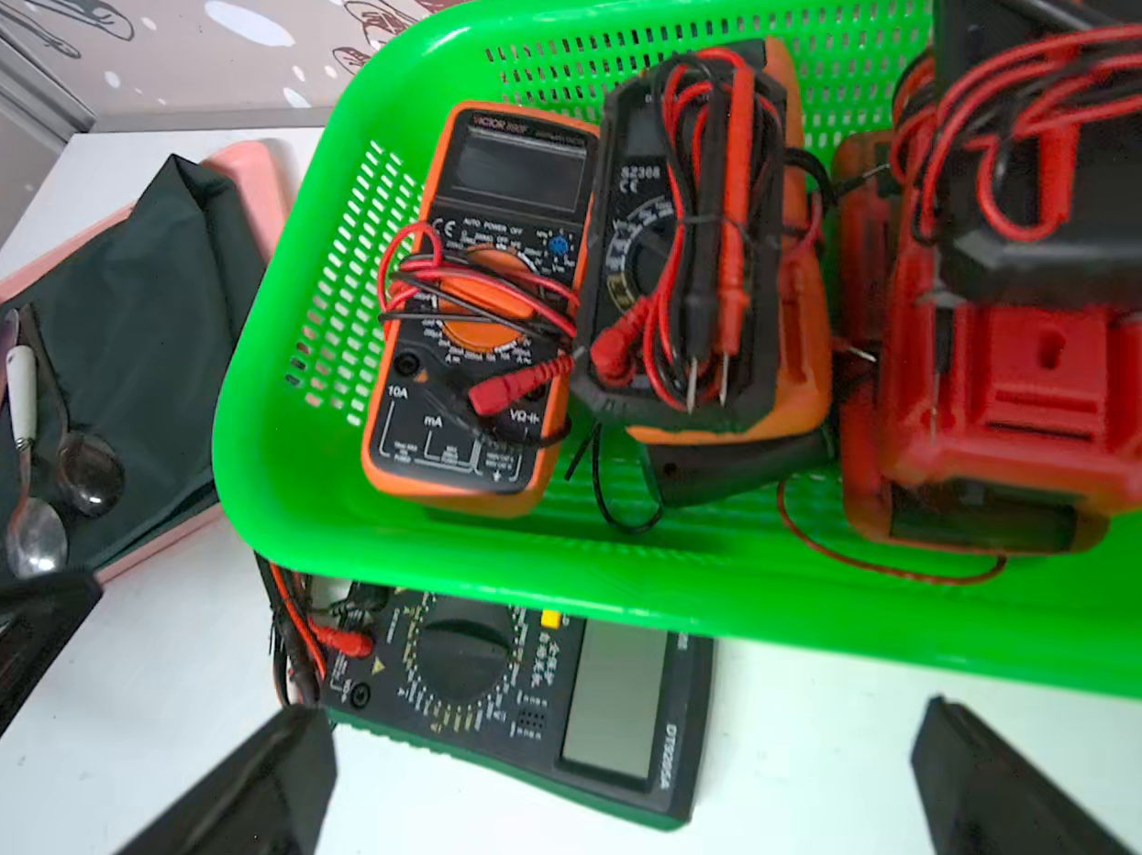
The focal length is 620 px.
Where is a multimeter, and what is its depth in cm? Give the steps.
Pixel: (515, 688)
Edge pixels: (331, 676), (707, 737)
Apparent span = √((707 - 331)² + (737 - 676)²) = 381 px
Real span ≈ 16.5 cm
Depth = focal length × real span / apparent span = 620 × 16.5 / 381 = 26.9 cm
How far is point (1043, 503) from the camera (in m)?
0.205
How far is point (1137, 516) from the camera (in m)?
0.207
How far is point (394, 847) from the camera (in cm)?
26.4
